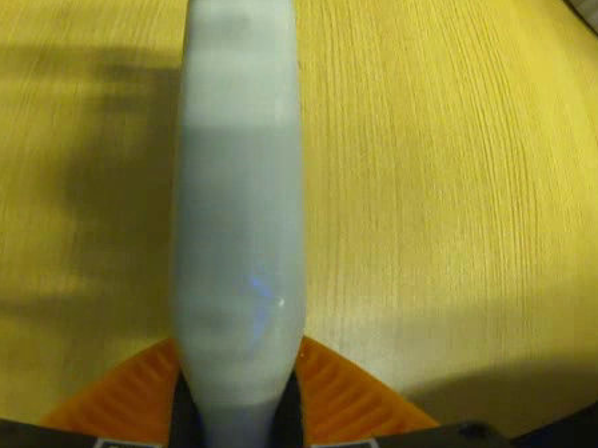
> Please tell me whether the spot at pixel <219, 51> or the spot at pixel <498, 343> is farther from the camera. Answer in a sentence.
I'd go with the spot at pixel <498, 343>.
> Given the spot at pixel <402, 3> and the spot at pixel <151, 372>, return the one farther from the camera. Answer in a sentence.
It's the spot at pixel <402, 3>.
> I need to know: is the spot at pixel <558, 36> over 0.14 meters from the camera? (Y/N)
Y
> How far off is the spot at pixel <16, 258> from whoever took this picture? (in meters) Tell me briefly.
Somewhere near 0.188 meters.
